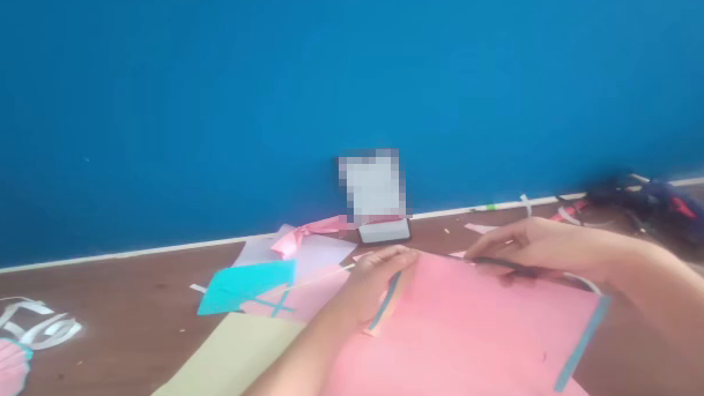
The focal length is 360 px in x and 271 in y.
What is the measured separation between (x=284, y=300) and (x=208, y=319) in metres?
0.103

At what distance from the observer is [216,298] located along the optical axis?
488 mm

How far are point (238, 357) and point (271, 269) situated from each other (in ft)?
0.583

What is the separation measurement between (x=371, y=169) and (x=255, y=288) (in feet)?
0.898

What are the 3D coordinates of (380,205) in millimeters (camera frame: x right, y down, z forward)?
(41, 15, 537)

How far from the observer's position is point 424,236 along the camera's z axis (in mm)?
523

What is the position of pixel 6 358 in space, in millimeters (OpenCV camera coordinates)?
(-442, 271, 456)

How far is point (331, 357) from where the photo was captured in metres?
0.347

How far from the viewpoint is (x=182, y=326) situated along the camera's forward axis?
45.6 centimetres

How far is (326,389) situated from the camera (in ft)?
1.037

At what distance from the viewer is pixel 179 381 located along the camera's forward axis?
36.8 centimetres

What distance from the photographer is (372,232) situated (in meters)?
0.529

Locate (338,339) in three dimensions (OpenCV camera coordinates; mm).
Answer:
(-17, 198, 355)

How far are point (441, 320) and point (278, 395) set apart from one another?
19.0 cm

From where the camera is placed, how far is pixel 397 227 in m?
0.520

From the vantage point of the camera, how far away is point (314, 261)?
52.7 cm

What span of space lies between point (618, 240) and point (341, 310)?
268mm
